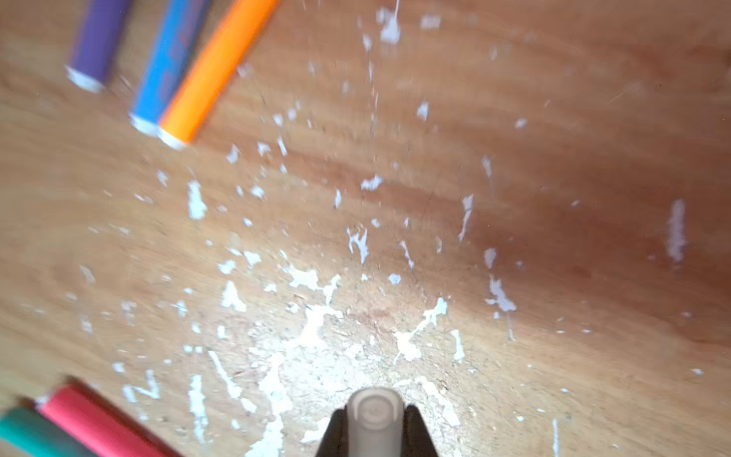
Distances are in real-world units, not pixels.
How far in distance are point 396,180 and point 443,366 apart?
9.8 centimetres

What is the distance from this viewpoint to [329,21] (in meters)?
0.18

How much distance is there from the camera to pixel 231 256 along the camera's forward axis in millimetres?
192

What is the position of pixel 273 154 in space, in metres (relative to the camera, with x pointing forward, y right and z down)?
(0.188, -0.051, -0.039)

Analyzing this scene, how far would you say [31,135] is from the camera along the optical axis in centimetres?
20.9

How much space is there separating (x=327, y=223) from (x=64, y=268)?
0.17m

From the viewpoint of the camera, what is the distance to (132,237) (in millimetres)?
200

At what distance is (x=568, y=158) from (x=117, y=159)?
253 millimetres

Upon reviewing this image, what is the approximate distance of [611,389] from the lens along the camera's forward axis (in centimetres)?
16.4

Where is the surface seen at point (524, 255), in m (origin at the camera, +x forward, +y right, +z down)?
(0.170, 0.083, 0.013)

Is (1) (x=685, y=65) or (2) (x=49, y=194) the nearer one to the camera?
(1) (x=685, y=65)

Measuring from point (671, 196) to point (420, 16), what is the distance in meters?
0.15

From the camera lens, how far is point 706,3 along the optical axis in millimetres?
158

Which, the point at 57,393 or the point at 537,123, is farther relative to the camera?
the point at 57,393

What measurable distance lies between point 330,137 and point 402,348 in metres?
0.12

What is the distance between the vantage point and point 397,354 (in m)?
0.18

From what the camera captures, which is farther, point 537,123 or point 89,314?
point 89,314

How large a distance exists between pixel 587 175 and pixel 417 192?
87 mm

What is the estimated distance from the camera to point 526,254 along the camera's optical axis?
0.17 m

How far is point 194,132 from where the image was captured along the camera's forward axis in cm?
18.9

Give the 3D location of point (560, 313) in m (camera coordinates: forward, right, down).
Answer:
(0.168, 0.102, 0.042)
